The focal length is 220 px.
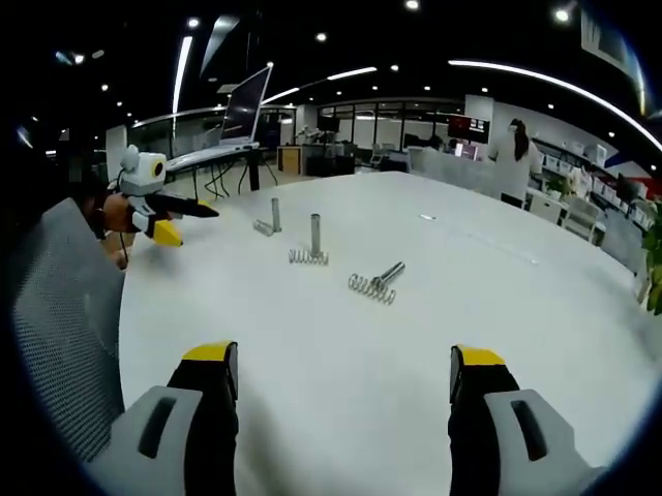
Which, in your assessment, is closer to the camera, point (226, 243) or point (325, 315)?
point (325, 315)

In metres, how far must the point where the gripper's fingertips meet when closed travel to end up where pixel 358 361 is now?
0.043

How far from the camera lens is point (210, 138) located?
470.0 cm

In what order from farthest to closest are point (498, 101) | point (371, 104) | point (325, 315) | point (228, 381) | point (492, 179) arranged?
point (371, 104), point (498, 101), point (492, 179), point (325, 315), point (228, 381)

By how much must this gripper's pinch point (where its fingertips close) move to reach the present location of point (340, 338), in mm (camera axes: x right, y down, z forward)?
(-3, 13, 53)

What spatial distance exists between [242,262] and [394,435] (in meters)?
0.264

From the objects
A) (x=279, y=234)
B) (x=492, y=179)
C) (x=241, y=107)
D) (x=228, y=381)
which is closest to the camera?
(x=228, y=381)

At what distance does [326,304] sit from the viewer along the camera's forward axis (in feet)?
0.712

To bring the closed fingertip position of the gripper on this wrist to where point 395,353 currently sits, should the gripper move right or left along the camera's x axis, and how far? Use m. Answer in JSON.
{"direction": "right", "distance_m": 0.042}

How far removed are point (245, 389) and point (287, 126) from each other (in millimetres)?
7178

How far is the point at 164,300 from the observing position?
194 mm

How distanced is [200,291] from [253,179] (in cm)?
63.2

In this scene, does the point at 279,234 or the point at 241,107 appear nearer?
the point at 279,234

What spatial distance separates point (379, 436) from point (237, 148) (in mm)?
611

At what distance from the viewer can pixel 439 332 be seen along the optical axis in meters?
0.184

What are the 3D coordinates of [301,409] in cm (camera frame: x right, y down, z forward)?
(-2.6, 10.7, 11.9)

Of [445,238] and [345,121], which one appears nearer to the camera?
[445,238]

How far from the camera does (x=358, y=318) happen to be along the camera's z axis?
7.90 inches

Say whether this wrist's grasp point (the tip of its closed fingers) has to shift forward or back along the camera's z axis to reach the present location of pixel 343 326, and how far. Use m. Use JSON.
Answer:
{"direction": "forward", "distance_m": 0.067}

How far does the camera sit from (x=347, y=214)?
1.487 feet

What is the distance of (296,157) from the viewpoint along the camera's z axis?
4.971m

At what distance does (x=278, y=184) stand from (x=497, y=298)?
448.4 cm

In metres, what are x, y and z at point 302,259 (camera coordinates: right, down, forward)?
(-0.050, 0.011, 0.290)

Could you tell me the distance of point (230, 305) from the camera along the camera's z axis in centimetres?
20.4

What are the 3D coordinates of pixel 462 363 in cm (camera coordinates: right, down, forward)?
(5.4, 4.9, 7.7)

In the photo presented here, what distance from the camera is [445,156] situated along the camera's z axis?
3.520ft

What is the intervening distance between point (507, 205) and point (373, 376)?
958 mm
